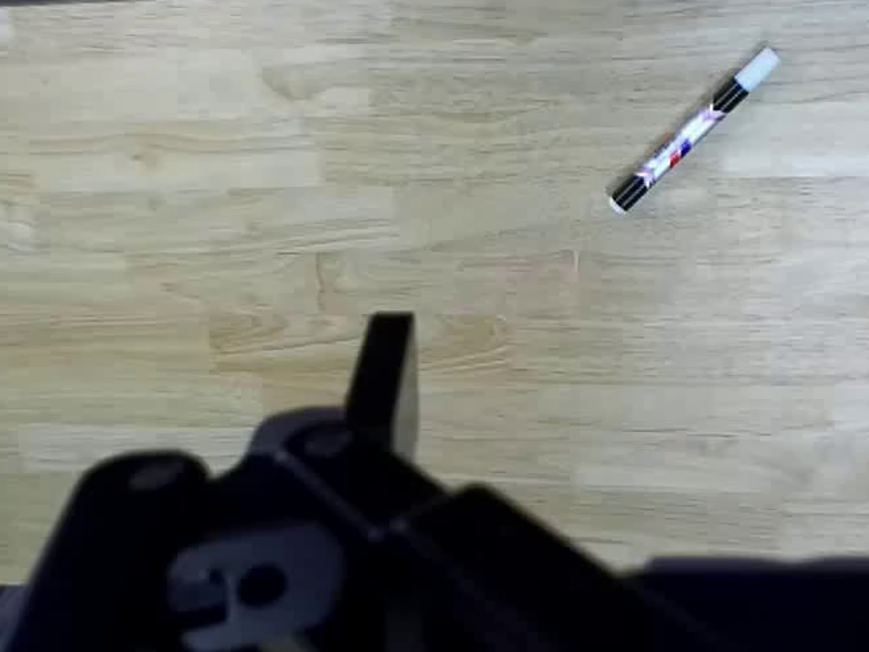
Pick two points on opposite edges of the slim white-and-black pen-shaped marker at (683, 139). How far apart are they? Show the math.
Actual span: about 14.6 cm
Opposite edges: (613, 207), (774, 52)
Span in the image = sqrt((774 - 613)^2 + (207 - 52)^2) = 223 px
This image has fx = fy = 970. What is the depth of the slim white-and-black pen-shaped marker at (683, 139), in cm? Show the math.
Depth = focal length * actual span / span in the image = 970 * 14.6 / 223 = 63.5 cm
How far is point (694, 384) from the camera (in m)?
0.727
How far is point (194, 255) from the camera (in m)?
0.748
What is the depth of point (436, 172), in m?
0.696
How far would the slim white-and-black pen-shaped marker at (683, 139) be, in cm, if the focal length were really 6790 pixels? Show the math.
Depth = focal length * actual span / span in the image = 6790 * 14.6 / 223 = 444.5 cm
